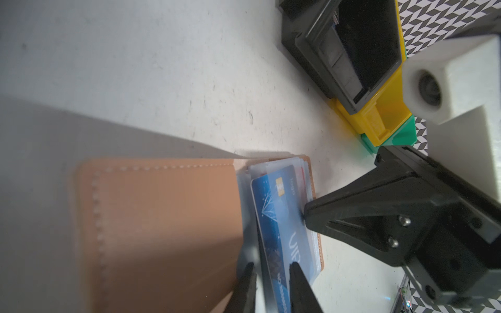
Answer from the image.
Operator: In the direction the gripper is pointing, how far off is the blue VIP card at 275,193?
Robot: approx. 0.037 m
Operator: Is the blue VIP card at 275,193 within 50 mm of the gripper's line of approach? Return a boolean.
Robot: true
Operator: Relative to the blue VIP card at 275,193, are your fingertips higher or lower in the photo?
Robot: lower
